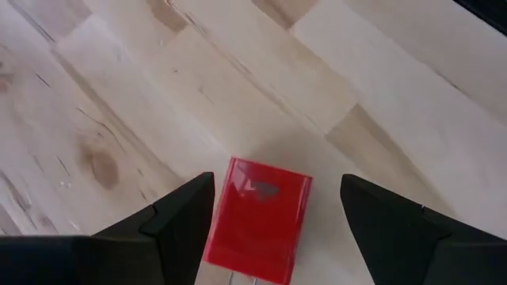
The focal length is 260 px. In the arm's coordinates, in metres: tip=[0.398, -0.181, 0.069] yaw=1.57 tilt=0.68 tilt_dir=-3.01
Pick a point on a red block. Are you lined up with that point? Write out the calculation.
Red block: at (257, 218)
Where the gripper would land if lowered vertically: (279, 195)
Error right in the image ≈ -0.012 m
Error up in the image ≈ -0.011 m
Image right, in the arm's axes = (cos(yaw), sin(yaw)) = (cos(1.57), sin(1.57)) = (0.001, 1.000)
Image up, in the arm's axes = (-sin(yaw), cos(yaw)) = (-1.000, 0.001)
Move = error right * image right + error up * image up = -0.012 * (0.001, 1.000) + (-0.011) * (-1.000, 0.001) = (0.011, -0.012) m
Goal = tip + move = (0.398, -0.181) + (0.011, -0.012) = (0.409, -0.193) m
Length of the move = sqrt(0.011^2 + (-0.012)^2) = 0.016 m
Lined up (within 0.02 m)? 0.016 < 0.02, so yes
